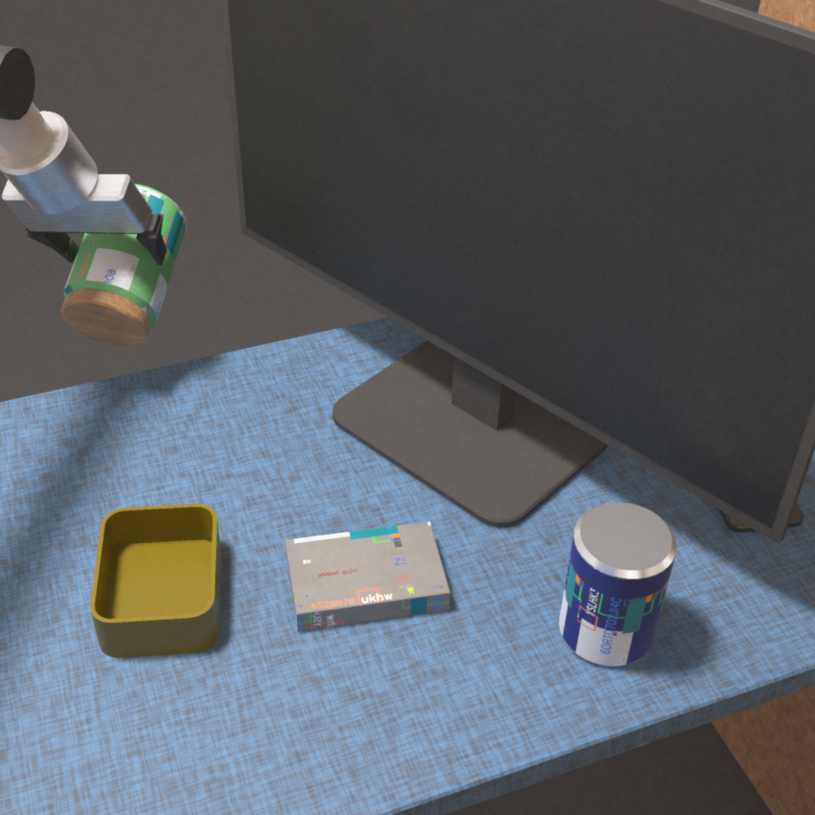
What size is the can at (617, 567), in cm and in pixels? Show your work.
True size ≈ 12.5 cm
Opposite edges: (594, 662), (634, 504)
Apparent size = √((634 - 594)² + (662 - 504)²) = 163 px
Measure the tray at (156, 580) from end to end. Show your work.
True size ≈ 9.7 cm
Opposite edges: (93, 584), (220, 577)
Apparent size = √((220 - 93)² + (584 - 577)²) = 127 px
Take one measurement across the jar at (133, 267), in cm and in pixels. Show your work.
True size ≈ 8.4 cm
Opposite edges: (79, 249), (169, 279)
Apparent size = √((169 - 79)² + (279 - 249)²) = 95 px
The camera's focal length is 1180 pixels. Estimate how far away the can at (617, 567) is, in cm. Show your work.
Distance = focal length · true size / apparent size = 1180 · 12.5 / 163 = 90.5 cm
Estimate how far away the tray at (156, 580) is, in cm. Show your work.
Distance = focal length · true size / apparent size = 1180 · 9.7 / 127 = 90.1 cm
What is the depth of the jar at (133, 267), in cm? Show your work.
Distance = focal length · true size / apparent size = 1180 · 8.4 / 95 = 104.3 cm
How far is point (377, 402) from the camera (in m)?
1.108
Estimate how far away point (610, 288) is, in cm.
88.4
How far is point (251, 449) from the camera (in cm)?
107.1
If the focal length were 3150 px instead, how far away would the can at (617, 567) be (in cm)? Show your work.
Distance = focal length · true size / apparent size = 3150 · 12.5 / 163 = 241.6 cm
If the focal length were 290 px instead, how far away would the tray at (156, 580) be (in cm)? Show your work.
Distance = focal length · true size / apparent size = 290 · 9.7 / 127 = 22.1 cm
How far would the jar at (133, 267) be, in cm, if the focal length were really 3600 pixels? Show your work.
Distance = focal length · true size / apparent size = 3600 · 8.4 / 95 = 318.3 cm
